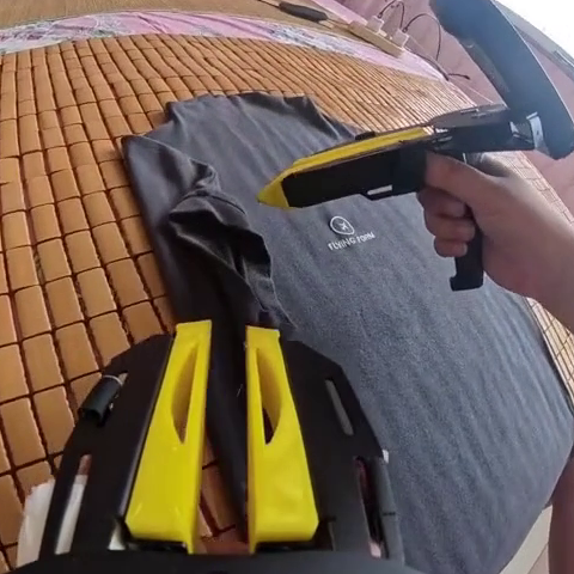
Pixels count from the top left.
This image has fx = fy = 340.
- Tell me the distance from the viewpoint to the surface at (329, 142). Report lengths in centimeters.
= 41.3
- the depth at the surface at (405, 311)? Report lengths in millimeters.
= 299
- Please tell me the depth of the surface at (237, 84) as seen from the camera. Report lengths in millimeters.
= 429
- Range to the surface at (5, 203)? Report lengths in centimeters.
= 20.9
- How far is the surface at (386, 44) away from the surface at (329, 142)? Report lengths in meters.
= 0.825
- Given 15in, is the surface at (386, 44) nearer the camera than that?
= No
